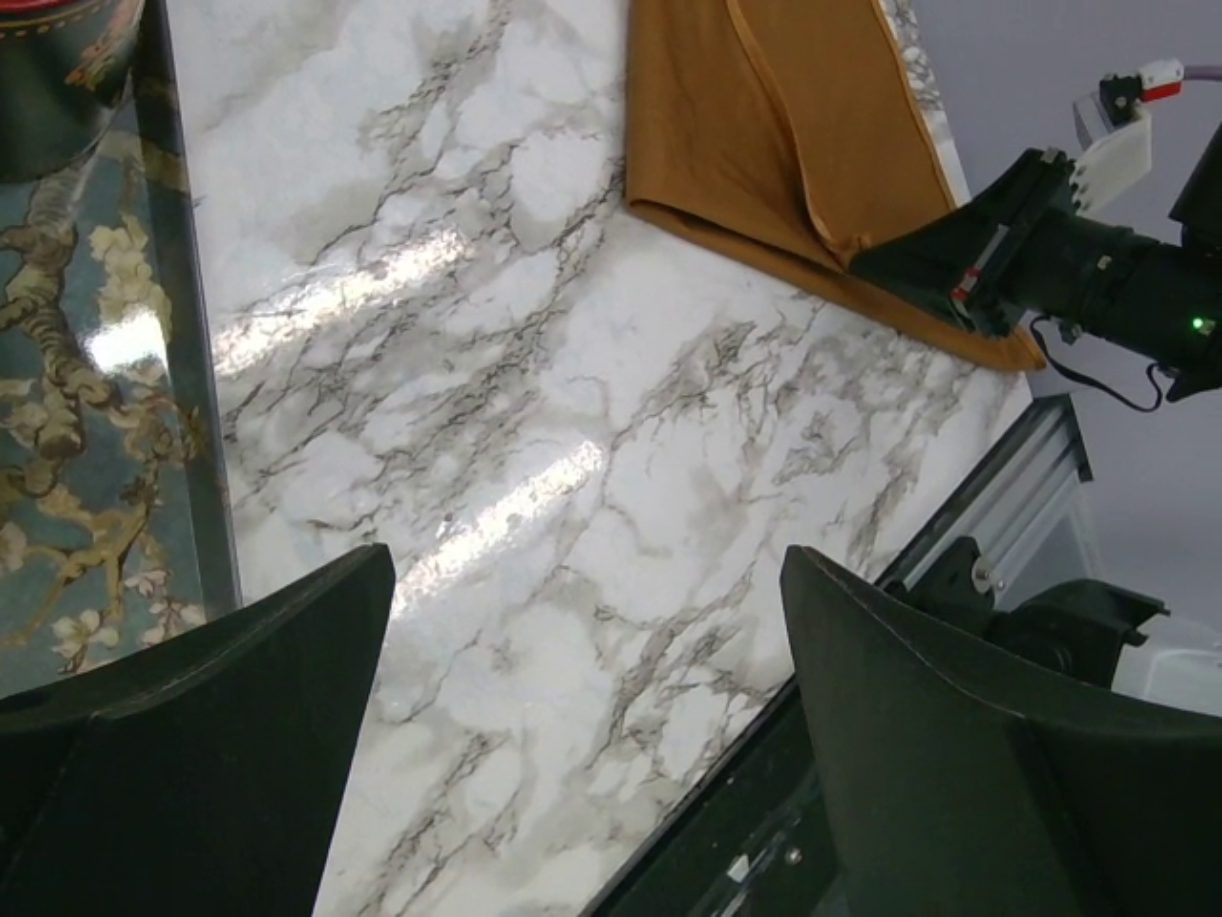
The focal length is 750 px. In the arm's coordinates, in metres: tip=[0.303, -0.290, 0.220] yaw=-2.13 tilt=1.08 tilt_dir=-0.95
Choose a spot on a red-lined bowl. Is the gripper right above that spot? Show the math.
Red-lined bowl: at (65, 48)
Where the gripper would land: (319, 543)
Offset right in the image ≈ -0.091 m
Offset up in the image ≈ 0.129 m
Image right, in the arm's axes = (cos(yaw), sin(yaw)) = (cos(-2.13), sin(-2.13)) = (-0.531, -0.848)
Image up, in the arm's axes = (-sin(yaw), cos(yaw)) = (0.848, -0.531)
Move = offset right * image right + offset up * image up = -0.091 * (-0.531, -0.848) + 0.129 * (0.848, -0.531) = (0.158, 0.009) m
New position = tip + move = (0.303, -0.290) + (0.158, 0.009) = (0.461, -0.281) m
Length of the move = sqrt(0.158^2 + 0.009^2) = 0.158 m
Lined up (within 0.02 m)? 0.158 >= 0.02, so no
